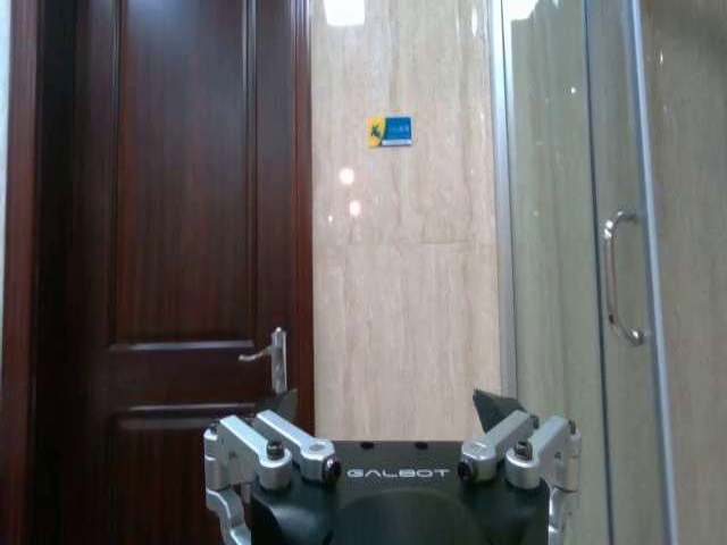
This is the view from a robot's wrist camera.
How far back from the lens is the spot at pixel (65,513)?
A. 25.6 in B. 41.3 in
B
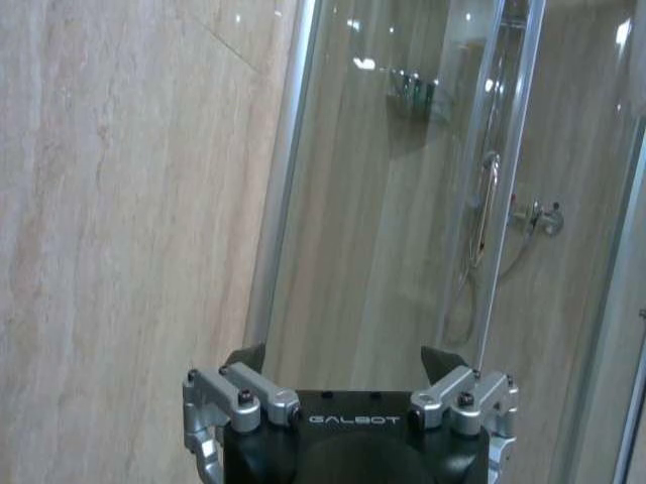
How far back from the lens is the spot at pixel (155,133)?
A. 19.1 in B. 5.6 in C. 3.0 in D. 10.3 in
A
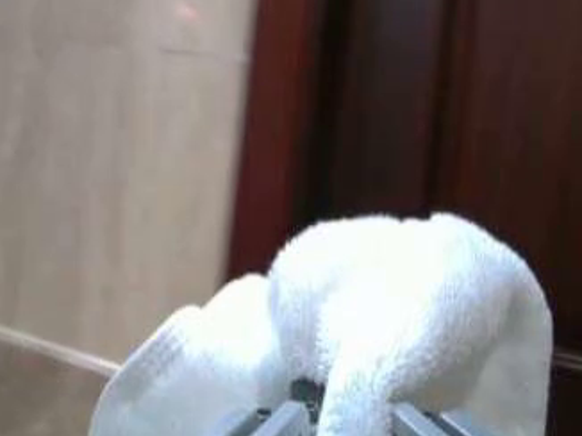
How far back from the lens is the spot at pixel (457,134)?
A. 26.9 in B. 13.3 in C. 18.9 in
A
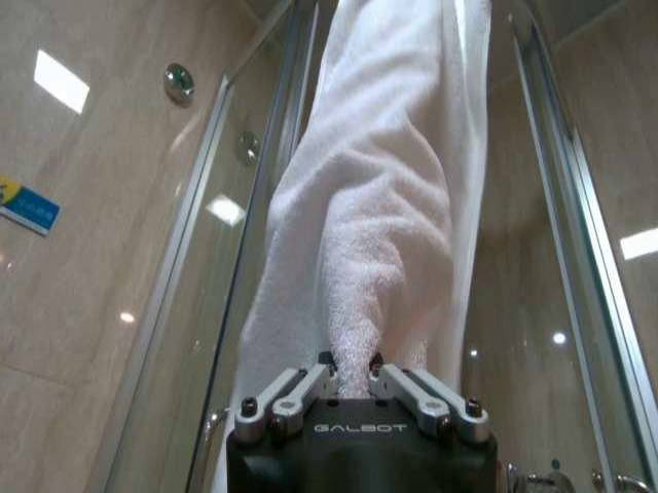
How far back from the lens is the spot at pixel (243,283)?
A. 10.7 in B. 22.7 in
B
